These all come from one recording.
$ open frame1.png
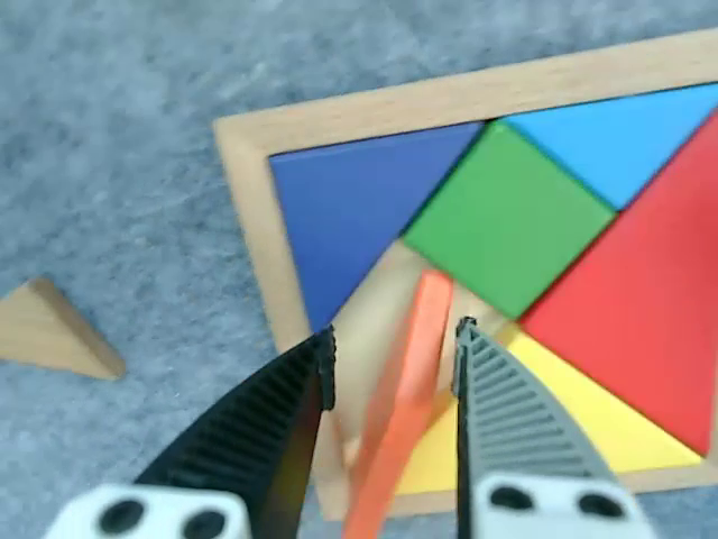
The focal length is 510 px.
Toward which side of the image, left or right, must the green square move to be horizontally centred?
left
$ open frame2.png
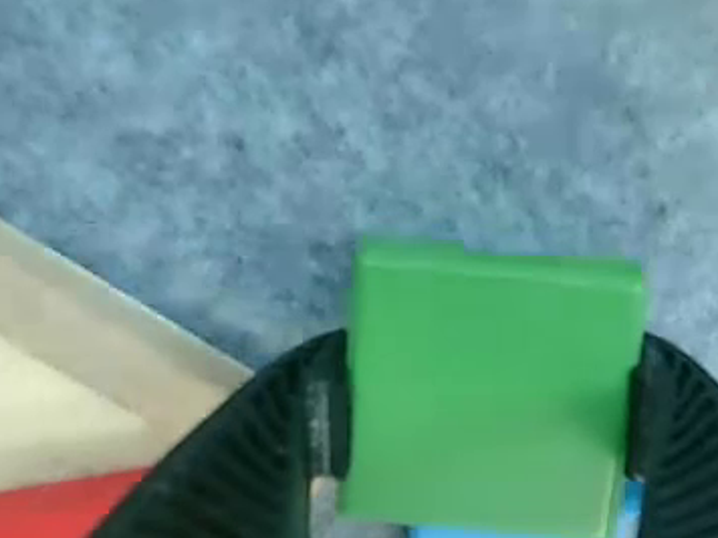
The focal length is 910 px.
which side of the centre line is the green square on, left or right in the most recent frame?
right
